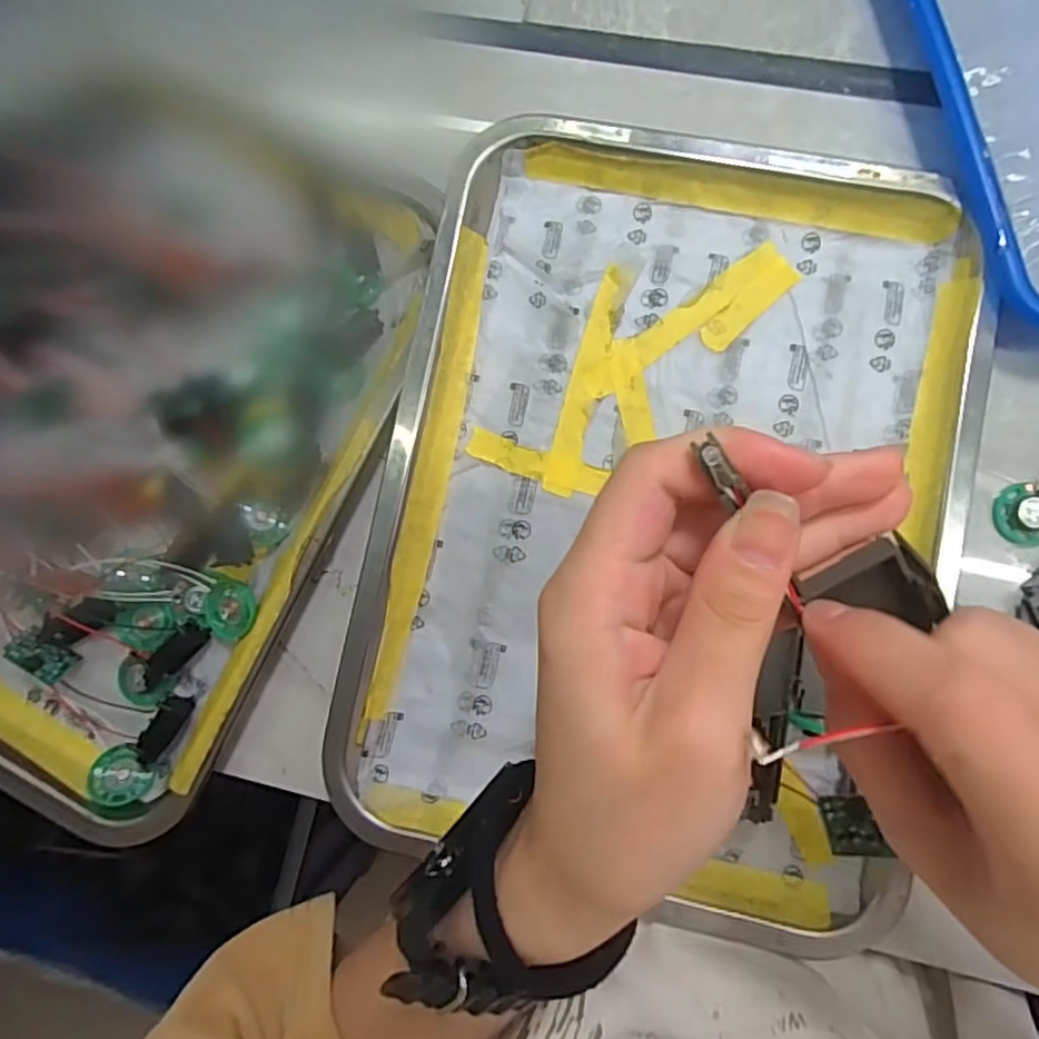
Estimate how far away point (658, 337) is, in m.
0.295
